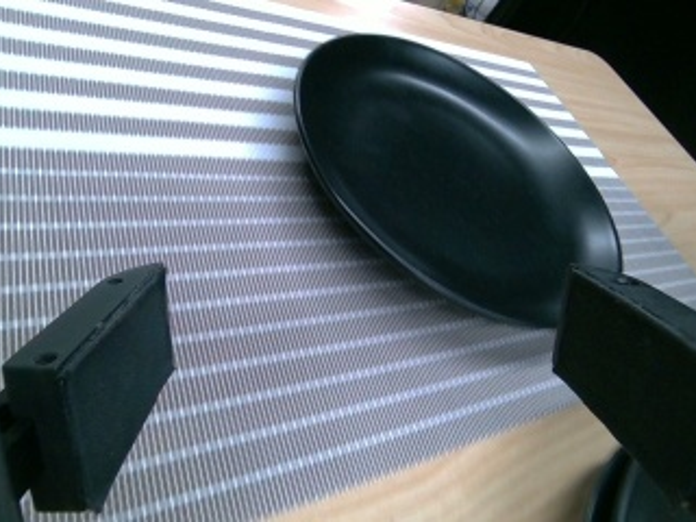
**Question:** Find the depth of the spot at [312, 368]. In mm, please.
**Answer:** Relative to the camera, the spot at [312, 368] sits at a depth of 182 millimetres.

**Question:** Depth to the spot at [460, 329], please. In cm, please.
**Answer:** Seen from the camera, the spot at [460, 329] lies at a depth of 22.9 centimetres.

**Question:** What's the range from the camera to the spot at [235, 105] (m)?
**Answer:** The z-distance from the camera to the spot at [235, 105] is 0.245 metres.

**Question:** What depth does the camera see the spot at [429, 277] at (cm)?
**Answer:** From the lens, the spot at [429, 277] is about 19.8 centimetres away.

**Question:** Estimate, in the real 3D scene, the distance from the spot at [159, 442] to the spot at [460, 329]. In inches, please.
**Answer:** The real-world distance between the spot at [159, 442] and the spot at [460, 329] is approximately 5.6 inches.

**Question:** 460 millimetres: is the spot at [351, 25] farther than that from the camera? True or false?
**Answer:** false

